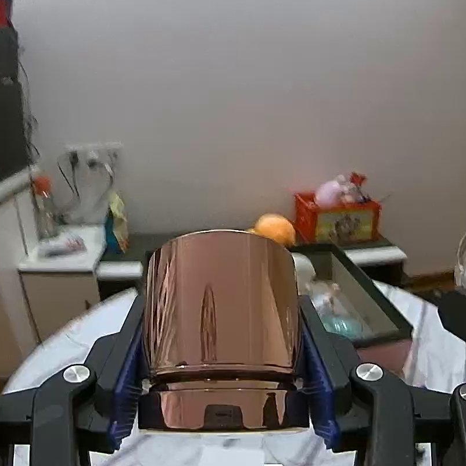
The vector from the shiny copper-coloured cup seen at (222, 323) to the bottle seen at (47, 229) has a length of 145.8 centimetres.
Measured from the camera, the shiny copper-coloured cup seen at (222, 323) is 7.9 centimetres away.
